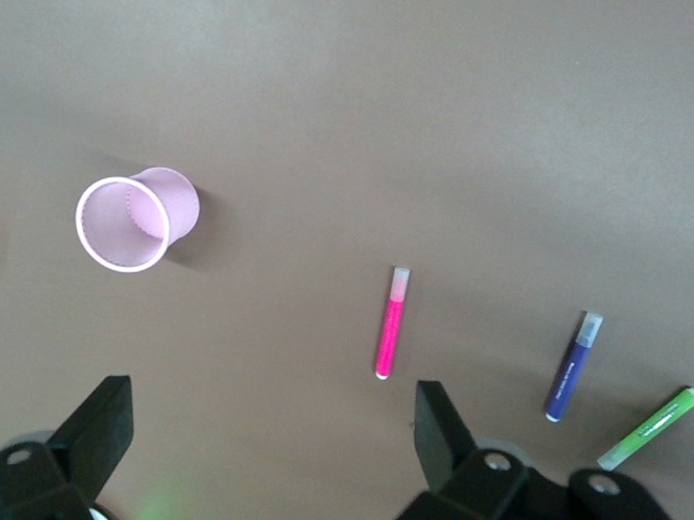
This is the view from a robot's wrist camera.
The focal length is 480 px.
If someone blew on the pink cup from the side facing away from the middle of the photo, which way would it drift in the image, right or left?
right
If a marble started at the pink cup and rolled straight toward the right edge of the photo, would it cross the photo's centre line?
yes
